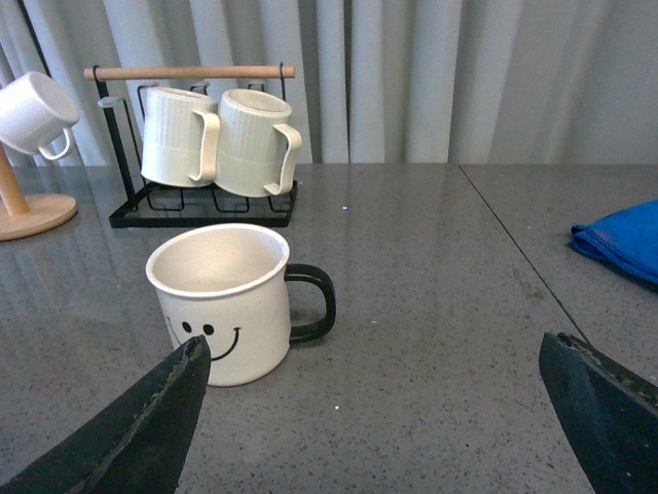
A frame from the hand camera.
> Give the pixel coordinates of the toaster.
Can't see any toaster.
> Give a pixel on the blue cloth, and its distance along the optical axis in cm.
[622, 241], 40.2 cm
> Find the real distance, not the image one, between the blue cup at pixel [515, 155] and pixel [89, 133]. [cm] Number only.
Not in the image.
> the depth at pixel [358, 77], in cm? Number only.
62.8
